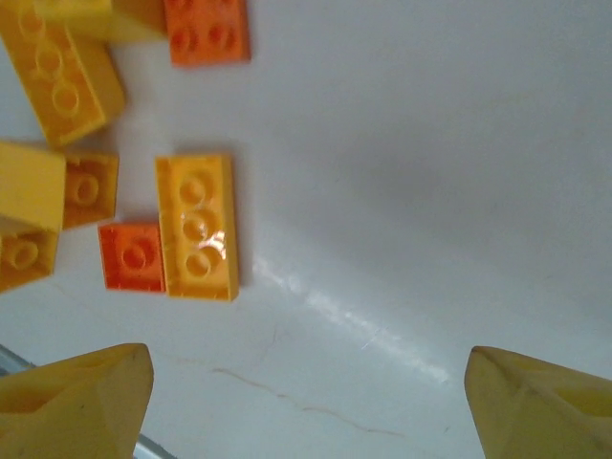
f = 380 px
- If I poke the orange studded lego at (207, 29) on its right side, will it slide toward the centre of the photo?
= no
- Reading the photo right to left like a line of Arabic text, do you come to the orange studded lego at (207, 29) before or after the photo's centre?
= after
- Cropping slivers off the image's upper edge, which object is lost sooner, the orange studded lego at (207, 29) or the yellow-orange lego at (194, 184)?
= the orange studded lego
- Which way does the yellow-orange lego at (194, 184) travel if it's shoved inward, toward the photo's middle, left or right?
= right
- If a horizontal line sweeps up the photo from its bottom edge, which would it touch first, the orange studded lego at (207, 29) or the yellow-orange lego at (194, 184)?
= the yellow-orange lego
